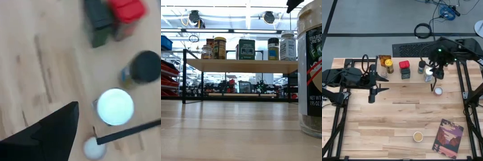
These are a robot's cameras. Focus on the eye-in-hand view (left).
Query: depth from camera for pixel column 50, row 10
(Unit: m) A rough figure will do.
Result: ~0.49 meters.
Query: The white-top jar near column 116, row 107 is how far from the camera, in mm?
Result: ~188 millimeters.
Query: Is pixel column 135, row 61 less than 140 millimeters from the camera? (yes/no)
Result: No.
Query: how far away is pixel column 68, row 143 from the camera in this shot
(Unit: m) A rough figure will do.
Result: ~0.09 meters.
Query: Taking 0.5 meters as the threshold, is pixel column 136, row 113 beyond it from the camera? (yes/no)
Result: No.
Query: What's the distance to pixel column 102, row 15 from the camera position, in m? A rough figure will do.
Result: ~0.23 meters.
